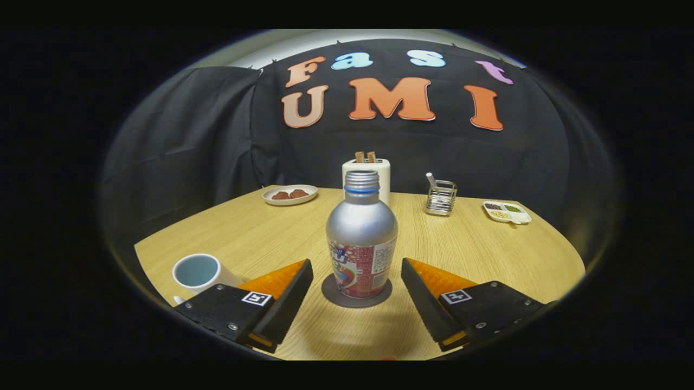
- The wooden table located at x=488, y=254 is how far from the camera?
- Approx. 9.6 in.
- How much jaw opening does the silver bottle located at x=361, y=238 require?
- Approx. 2.6 in.
- Quick one: the dark round coaster located at x=355, y=303 or the white toaster located at x=385, y=177, which is farther out from the camera?
- The white toaster.
- Is the silver bottle located at x=361, y=238 nearer to the camera than the white plate located at x=290, y=194, or the other way round?
- The silver bottle.
